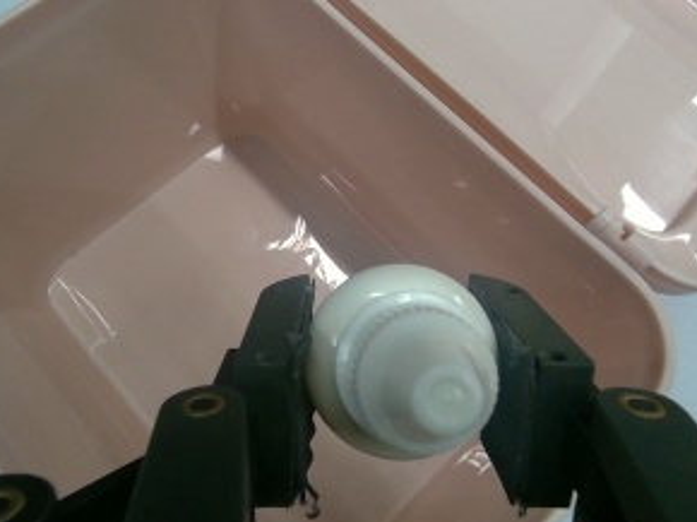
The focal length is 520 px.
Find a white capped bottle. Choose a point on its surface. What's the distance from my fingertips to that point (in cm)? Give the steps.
Where the fingertips would meet: pixel (386, 318), depth ≈ 11.2 cm
White capped bottle: pixel (402, 362), depth ≈ 7.6 cm
Forward = object depth - fingertip depth = 7.6 - 11.2 = -3.6 cm
Right of the fingertips ≈ 0.0 cm
Down from the fingertips ≈ 0.4 cm
Distance = √(forward² + right² + down²) = √((-3.6)² + 0.0² + 0.4²) = 3.6 cm
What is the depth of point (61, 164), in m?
0.22
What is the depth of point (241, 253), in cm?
27.3
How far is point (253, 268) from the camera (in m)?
0.27
